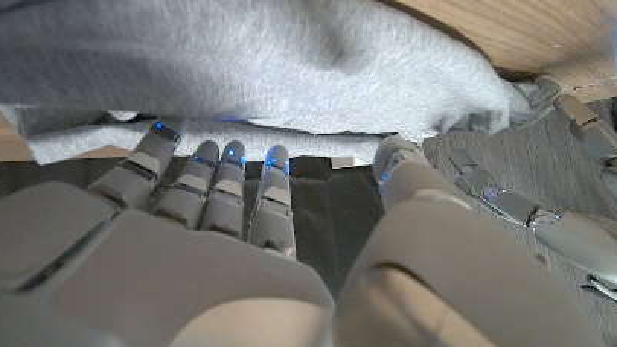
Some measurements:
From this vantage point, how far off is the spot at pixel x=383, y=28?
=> 0.15 metres.
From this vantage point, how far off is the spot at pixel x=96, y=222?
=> 0.06 metres.
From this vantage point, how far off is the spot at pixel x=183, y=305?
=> 0.06 metres.
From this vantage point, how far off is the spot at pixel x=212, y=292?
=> 0.06 metres.
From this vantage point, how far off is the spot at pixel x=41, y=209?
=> 0.06 metres.
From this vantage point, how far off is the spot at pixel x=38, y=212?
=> 0.06 metres.
